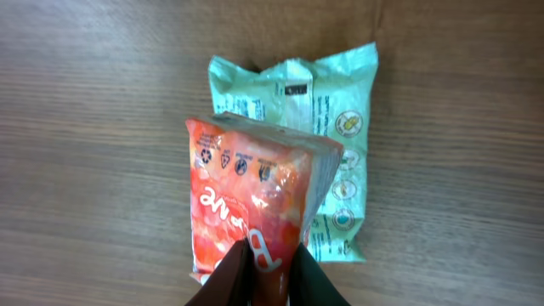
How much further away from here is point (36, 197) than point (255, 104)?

About 70mm.

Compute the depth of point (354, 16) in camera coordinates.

Depth: 139mm.

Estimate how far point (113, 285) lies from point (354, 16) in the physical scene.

It comes to 263mm.

